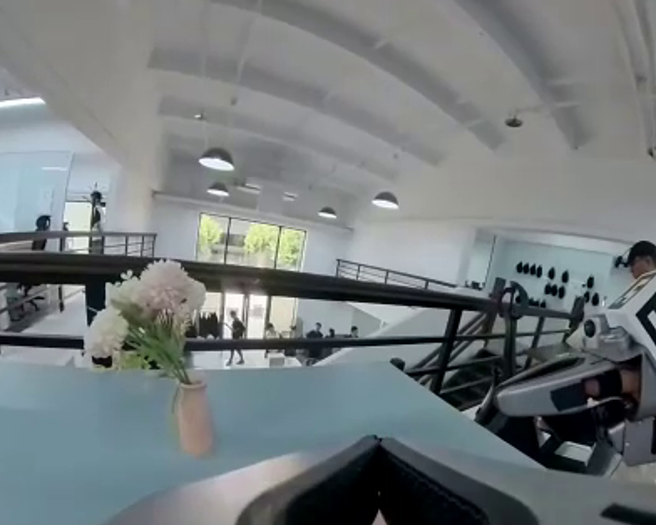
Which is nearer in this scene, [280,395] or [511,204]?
[280,395]

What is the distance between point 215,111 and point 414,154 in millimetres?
3935

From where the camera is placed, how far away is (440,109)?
3.42 metres

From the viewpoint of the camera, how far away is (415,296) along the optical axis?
3.240 ft

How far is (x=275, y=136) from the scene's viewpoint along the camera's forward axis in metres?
5.08

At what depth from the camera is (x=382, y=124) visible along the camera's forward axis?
456.4 centimetres

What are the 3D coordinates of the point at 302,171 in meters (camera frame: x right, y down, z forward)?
(-0.675, -2.296, 6.437)

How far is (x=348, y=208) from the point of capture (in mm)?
7097

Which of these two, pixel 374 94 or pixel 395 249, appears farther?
pixel 395 249

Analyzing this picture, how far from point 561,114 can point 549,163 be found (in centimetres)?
103.5

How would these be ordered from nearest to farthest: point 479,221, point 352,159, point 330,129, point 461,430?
1. point 461,430
2. point 479,221
3. point 330,129
4. point 352,159

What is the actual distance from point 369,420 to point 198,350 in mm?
530

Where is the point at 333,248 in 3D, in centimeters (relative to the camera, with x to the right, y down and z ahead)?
(15.6, -39.9, 706.9)

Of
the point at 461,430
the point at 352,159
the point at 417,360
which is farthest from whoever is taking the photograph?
the point at 352,159

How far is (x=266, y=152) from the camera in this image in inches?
235.88

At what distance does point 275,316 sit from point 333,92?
5907 mm

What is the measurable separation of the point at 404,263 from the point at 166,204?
20.141ft

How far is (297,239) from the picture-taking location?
6730 mm

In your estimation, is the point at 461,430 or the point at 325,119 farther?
the point at 325,119

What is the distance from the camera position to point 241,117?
4.75 m

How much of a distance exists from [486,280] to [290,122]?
5.37 m

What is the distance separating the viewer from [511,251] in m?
5.05

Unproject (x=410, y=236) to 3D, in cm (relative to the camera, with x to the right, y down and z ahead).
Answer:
(193.9, -65.9, 583.7)
